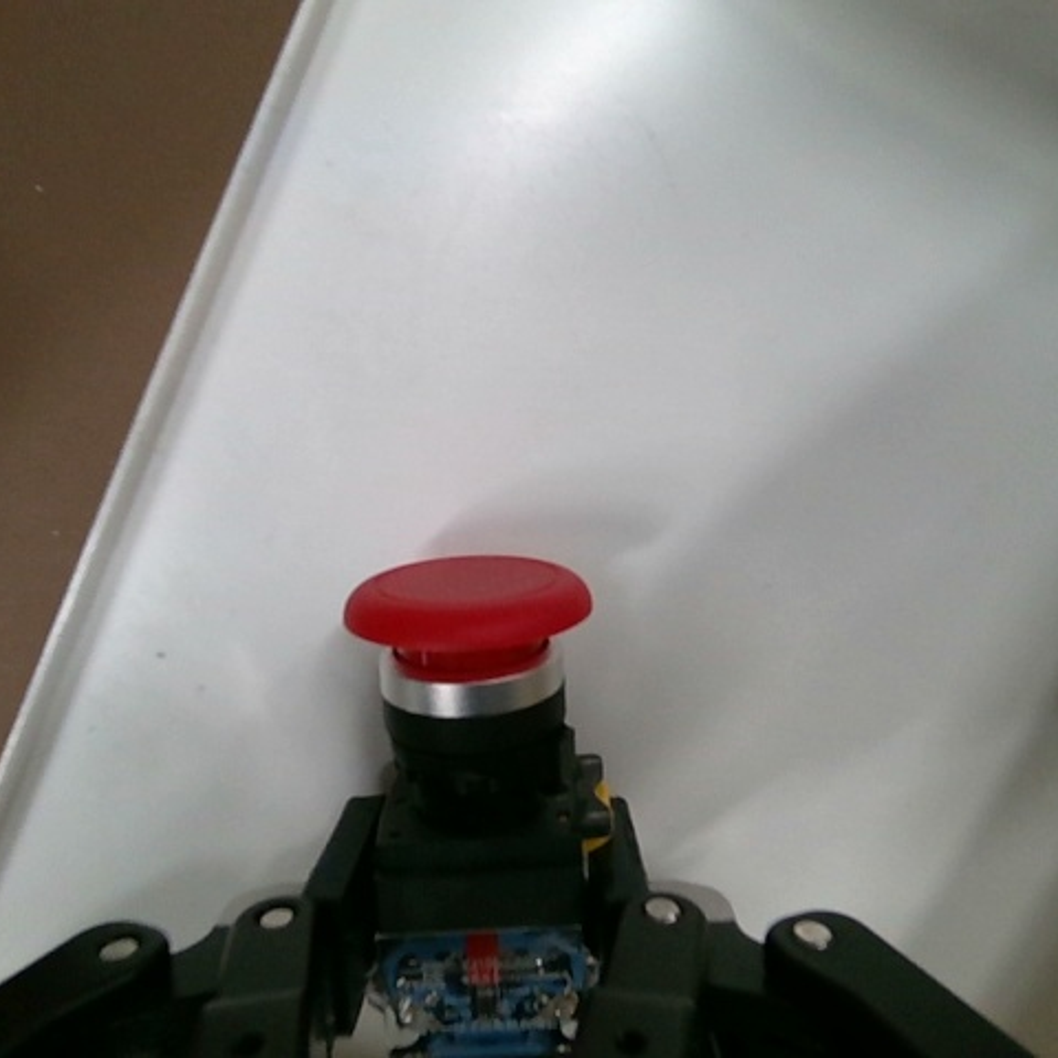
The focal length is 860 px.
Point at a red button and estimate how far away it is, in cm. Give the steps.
Location: (466, 618)
Opposite edges: (344, 618), (583, 618)
Size in the image = 583 - 344 = 239 px
True size ≈ 3.7 cm
Depth = focal length · true size / size in the image = 860 · 3.7 / 239 = 13.3 cm
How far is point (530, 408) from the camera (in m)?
0.161
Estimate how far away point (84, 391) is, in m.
0.236
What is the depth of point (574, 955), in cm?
13.3
